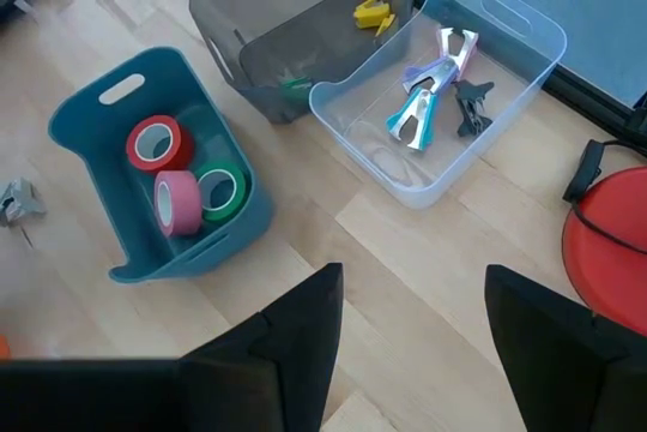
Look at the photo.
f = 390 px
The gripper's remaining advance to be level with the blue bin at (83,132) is 11in.
